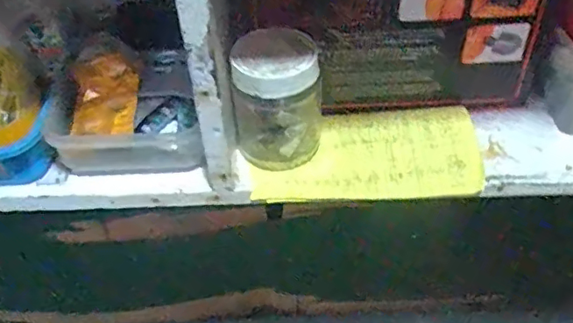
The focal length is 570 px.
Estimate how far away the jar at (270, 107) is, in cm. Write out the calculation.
Edges: (271, 27), (286, 169)
True span ~ 12.2 cm
Span in the image = sqrt((286 - 271)**2 + (169 - 27)**2) = 143 px
Distance from the camera = focal length * true span / span in the image = 570 * 12.2 / 143 = 48.6 cm
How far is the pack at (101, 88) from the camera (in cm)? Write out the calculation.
Edges: (105, 53), (105, 134)
True span ~ 7.3 cm
Span in the image = 134 - 53 = 81 px
Distance from the camera = focal length * true span / span in the image = 570 * 7.3 / 81 = 51.4 cm
